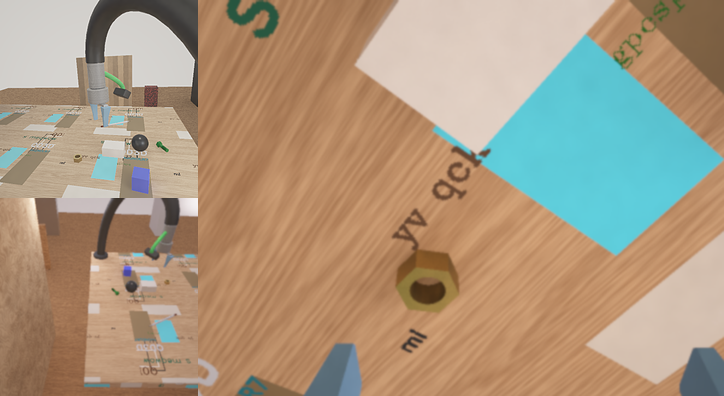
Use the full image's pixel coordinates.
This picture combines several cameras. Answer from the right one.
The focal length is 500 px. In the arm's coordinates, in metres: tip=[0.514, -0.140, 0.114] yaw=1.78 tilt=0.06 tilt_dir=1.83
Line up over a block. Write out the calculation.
Block: at (473, 57)
Where the gripper would land: (483, 123)
Error right in the picture ≈ -0.007 m
Error up in the picture ≈ 0.035 m
Picture right, in the arm's axes = (cos(yaw), sin(yaw)) = (cos(1.78), sin(1.78)) = (-0.208, 0.978)
Picture up, in the arm's axes = (-sin(yaw), cos(yaw)) = (-0.978, -0.208)
Move = error right * picture right + error up * picture up = -0.007 * (-0.208, 0.978) + 0.035 * (-0.978, -0.208) = (-0.033, -0.014) m
Target = tip + move = (0.514, -0.140) + (-0.033, -0.014) = (0.481, -0.154) m
Distance to move = sqrt((-0.033)^2 + (-0.014)^2) = 0.036 m
Lined up to begin with (within 0.02 m)? 0.036 >= 0.02, so no
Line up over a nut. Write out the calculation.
Nut: at (427, 292)
Where the gripper would land: (483, 123)
Error right in the picture ≈ -0.026 m
Error up in the picture ≈ -0.083 m
Picture right, in the arm's axes = (cos(yaw), sin(yaw)) = (cos(1.78), sin(1.78)) = (-0.208, 0.978)
Picture up, in the arm's axes = (-sin(yaw), cos(yaw)) = (-0.978, -0.208)
Move = error right * picture right + error up * picture up = -0.026 * (-0.208, 0.978) + (-0.083) * (-0.978, -0.208) = (0.087, -0.008) m
Target = tip + move = (0.514, -0.140) + (0.087, -0.008) = (0.601, -0.148) m
Distance to move = sqrt(0.087^2 + (-0.008)^2) = 0.087 m
Lined up to begin with (within 0.02 m)? 0.087 >= 0.02, so no
